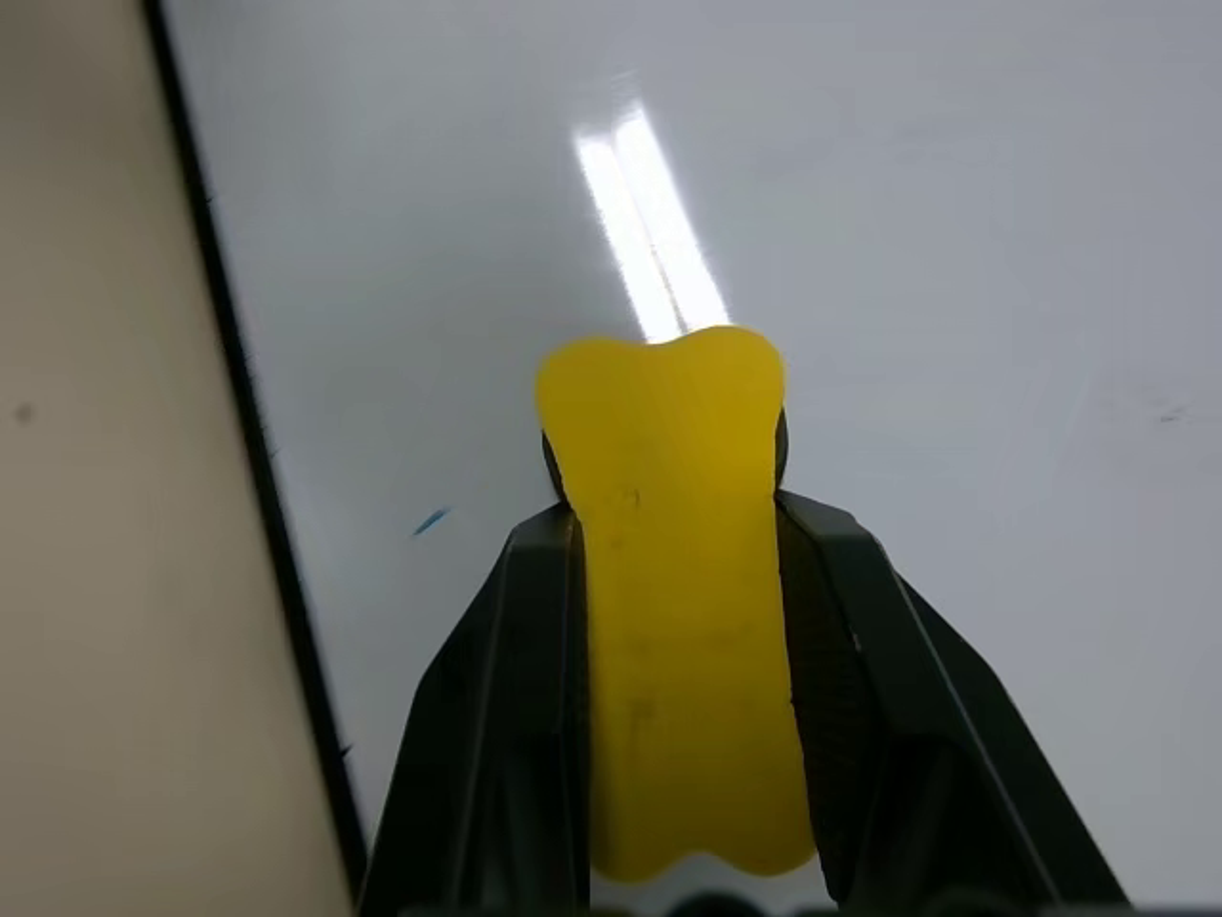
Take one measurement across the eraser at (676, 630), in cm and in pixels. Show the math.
Actual span ≈ 6.0 cm
Edge pixels: (657, 343), (691, 854)
Span in the image = √((691 - 657)² + (854 - 343)²) = 512 px
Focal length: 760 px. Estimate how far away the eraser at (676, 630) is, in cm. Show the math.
Depth = focal length · actual span / span in the image = 760 · 6.0 / 512 = 8.9 cm
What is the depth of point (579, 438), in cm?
9.2
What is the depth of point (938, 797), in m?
0.062
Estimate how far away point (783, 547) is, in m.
0.088
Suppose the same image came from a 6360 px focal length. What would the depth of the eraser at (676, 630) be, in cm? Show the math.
Depth = focal length · actual span / span in the image = 6360 · 6.0 / 512 = 74.5 cm
